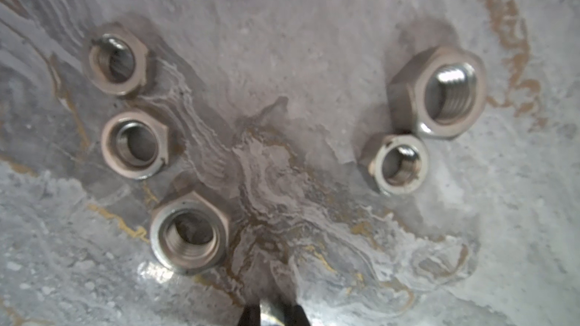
If y increases upward from the bottom of the image, is the y of the shiny nut at (115,62) minus the y of the small silver nut at (135,136) negative or positive?

Positive

If the shiny nut at (115,62) were pushed sideways toward the image's middle, would it go right or left?

Right

